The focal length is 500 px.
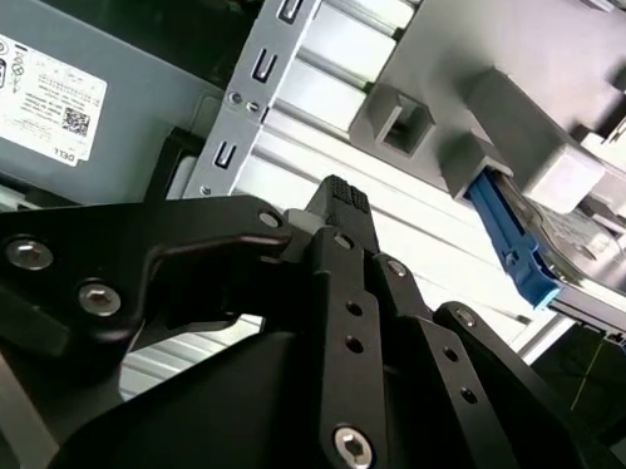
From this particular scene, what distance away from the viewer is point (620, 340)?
10.25 inches

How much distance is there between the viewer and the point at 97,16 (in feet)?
0.631

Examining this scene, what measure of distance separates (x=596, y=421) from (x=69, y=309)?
82.61 inches

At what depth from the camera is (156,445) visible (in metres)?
0.060

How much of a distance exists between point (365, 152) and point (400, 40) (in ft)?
0.274

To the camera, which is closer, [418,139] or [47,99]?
[47,99]

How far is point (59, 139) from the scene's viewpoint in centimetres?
20.6

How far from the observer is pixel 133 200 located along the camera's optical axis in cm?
22.0

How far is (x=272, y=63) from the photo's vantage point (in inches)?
6.79

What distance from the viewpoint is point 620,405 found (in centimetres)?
170.8

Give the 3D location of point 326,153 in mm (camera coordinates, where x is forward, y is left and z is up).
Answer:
(376, -10, 61)

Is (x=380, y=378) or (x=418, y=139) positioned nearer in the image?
(x=380, y=378)

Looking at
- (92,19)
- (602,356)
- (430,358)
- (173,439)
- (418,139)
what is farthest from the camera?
(602,356)

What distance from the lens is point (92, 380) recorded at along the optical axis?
71mm

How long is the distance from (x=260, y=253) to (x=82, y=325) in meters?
0.045

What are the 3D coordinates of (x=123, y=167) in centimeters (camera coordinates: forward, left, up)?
(21.1, 8.1, 2.9)

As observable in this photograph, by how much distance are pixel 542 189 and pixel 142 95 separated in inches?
6.98

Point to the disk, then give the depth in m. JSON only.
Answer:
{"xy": [594, 282], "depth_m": 0.248}
